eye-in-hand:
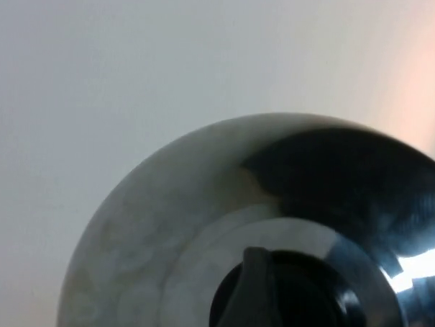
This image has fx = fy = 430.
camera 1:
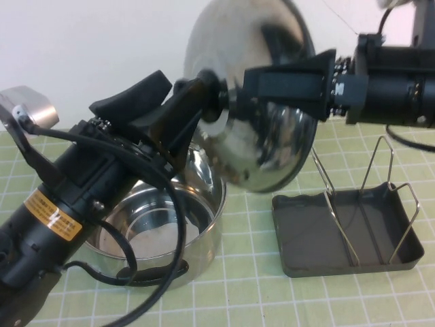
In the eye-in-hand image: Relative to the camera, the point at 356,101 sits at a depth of 16.3 inches.
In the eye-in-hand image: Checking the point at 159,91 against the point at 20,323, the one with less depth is the point at 159,91.
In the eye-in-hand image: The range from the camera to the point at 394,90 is 16.6 inches.
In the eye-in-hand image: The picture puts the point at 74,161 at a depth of 14.4 inches.
